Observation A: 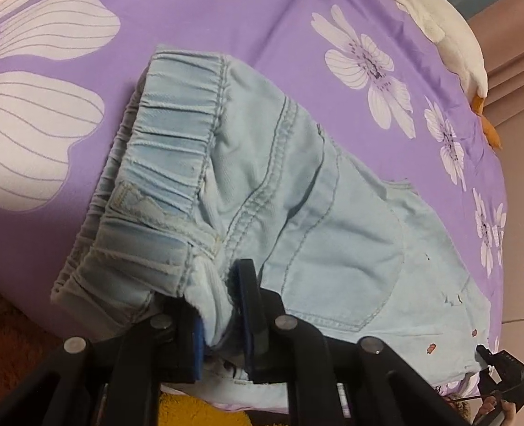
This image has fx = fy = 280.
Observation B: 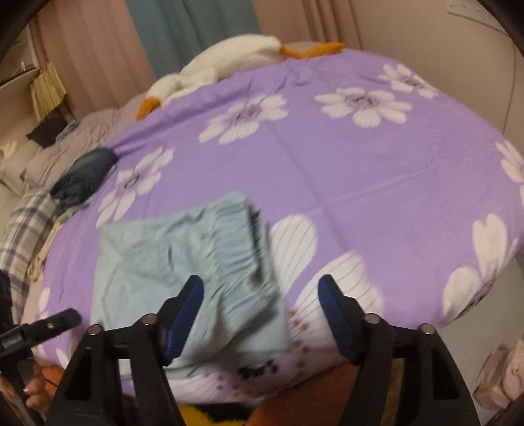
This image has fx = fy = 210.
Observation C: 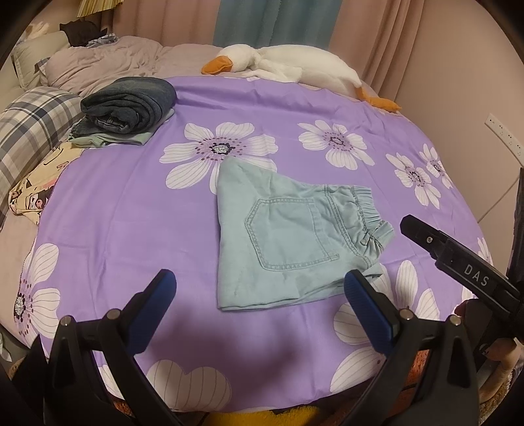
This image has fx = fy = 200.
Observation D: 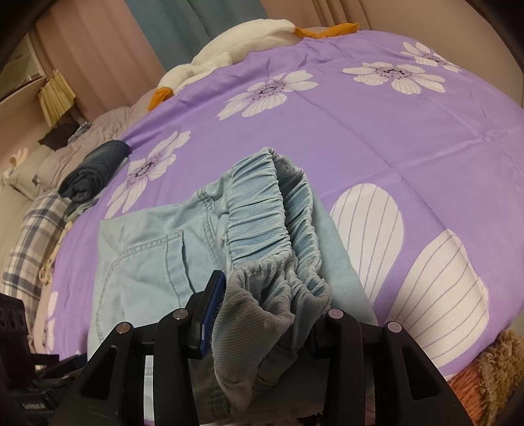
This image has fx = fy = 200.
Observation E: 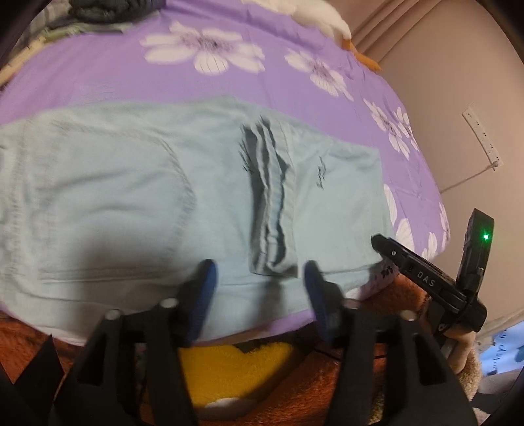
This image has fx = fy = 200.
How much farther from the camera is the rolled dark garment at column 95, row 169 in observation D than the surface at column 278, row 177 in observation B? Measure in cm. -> 10.7 centimetres
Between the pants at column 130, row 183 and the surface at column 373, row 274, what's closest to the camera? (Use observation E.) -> the pants at column 130, row 183
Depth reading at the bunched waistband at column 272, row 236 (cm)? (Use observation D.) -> 10.2 centimetres
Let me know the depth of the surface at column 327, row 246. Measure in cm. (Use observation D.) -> 12.2 centimetres
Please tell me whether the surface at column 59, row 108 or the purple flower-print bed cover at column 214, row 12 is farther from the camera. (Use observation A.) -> the purple flower-print bed cover at column 214, row 12
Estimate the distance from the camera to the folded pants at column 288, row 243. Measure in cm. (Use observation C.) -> 24.4 centimetres
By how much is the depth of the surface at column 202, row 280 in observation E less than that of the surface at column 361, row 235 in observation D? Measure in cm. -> 2.9 centimetres
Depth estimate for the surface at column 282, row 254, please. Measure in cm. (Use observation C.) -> 23.3 centimetres
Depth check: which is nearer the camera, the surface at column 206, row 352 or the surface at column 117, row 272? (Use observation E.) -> the surface at column 117, row 272
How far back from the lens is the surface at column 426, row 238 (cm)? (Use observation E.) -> 35.2 centimetres
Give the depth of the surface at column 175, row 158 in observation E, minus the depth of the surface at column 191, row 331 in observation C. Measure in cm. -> -3.3 centimetres
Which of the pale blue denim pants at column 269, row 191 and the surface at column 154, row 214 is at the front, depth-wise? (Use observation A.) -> the surface at column 154, row 214
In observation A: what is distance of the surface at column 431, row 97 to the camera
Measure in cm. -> 56.6 centimetres
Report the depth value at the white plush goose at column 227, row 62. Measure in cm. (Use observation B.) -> 63.6 centimetres
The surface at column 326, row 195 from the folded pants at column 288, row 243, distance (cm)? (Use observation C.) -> 10.2 centimetres
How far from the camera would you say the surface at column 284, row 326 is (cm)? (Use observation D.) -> 7.3 centimetres
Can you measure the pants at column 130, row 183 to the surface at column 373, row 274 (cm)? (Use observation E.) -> 26.1 centimetres
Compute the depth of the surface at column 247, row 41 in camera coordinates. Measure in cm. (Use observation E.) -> 32.3 centimetres
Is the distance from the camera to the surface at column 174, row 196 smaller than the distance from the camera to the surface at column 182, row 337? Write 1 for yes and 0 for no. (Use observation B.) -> 0
